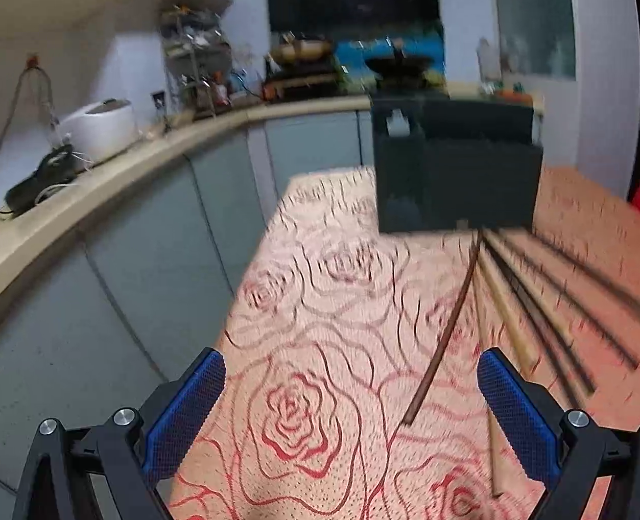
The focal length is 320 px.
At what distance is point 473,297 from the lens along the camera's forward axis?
0.866 feet

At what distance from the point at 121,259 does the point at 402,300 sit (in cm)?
55.3

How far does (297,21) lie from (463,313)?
1598mm

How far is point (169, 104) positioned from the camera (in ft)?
3.866

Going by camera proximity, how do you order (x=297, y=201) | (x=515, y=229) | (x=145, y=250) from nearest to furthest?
(x=515, y=229)
(x=297, y=201)
(x=145, y=250)

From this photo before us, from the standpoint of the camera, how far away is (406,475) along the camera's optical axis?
14.6 centimetres

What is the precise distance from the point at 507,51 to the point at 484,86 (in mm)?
248

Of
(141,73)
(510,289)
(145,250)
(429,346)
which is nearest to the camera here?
(429,346)

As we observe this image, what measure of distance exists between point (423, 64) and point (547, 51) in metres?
0.539

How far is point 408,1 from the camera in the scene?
1.098 m

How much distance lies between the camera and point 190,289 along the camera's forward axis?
804mm

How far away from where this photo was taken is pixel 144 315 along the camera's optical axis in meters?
0.609

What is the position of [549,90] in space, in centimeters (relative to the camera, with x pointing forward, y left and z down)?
(82.9, -85.1, -65.8)

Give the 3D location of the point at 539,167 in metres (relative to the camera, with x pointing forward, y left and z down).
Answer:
(0.298, -0.260, -0.114)

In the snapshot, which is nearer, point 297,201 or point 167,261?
point 297,201

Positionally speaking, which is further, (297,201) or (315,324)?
(297,201)

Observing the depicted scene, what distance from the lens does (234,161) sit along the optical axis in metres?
1.088

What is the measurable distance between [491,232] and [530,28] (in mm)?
1239

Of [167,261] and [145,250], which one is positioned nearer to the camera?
[145,250]

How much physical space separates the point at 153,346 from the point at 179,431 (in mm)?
665

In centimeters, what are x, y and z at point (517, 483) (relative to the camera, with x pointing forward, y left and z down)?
(12.0, -11.1, 13.1)

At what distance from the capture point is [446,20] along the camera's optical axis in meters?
1.192

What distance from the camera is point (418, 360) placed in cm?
21.8
